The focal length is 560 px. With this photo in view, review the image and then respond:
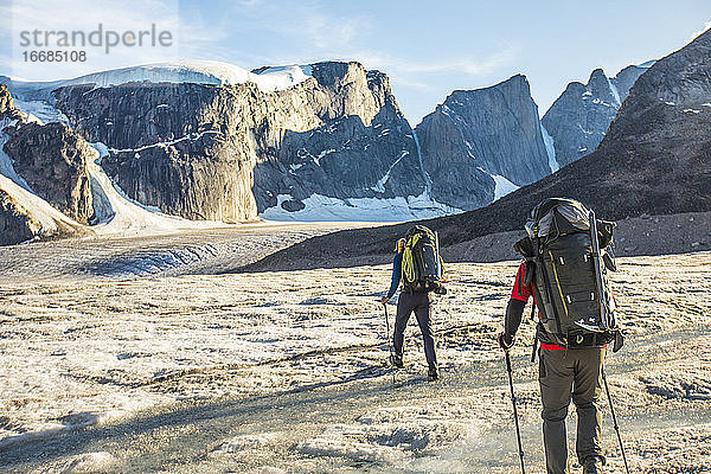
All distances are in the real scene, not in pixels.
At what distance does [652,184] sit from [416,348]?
38.2 meters

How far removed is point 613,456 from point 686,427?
1152mm

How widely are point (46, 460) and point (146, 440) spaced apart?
40.2 inches

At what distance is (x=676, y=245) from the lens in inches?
1243

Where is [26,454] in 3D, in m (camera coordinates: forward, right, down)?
(6.32, -3.70, 2.45)

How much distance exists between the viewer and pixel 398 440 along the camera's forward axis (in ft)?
19.7

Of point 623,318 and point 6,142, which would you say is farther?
point 6,142

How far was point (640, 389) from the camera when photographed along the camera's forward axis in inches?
283

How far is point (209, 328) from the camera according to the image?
1371 centimetres

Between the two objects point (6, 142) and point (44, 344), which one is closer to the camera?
point (44, 344)

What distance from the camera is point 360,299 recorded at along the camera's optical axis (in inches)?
694

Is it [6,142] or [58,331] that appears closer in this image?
[58,331]

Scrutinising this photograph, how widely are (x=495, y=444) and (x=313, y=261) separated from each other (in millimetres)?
34555

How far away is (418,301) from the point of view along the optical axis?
8508mm

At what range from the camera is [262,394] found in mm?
8492

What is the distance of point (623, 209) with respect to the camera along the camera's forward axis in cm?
3941

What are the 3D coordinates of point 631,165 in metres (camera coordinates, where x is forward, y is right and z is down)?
(45.41, 22.28, -5.80)

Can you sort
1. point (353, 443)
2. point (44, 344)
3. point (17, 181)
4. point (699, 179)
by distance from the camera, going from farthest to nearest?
1. point (17, 181)
2. point (699, 179)
3. point (44, 344)
4. point (353, 443)

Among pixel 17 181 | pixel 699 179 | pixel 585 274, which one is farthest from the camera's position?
pixel 17 181

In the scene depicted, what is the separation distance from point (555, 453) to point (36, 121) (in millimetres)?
90294

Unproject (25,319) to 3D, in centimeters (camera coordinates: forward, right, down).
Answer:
(1505, -885, 221)

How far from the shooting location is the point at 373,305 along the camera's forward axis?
16406 millimetres

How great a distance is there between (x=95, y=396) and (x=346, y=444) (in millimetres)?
4561
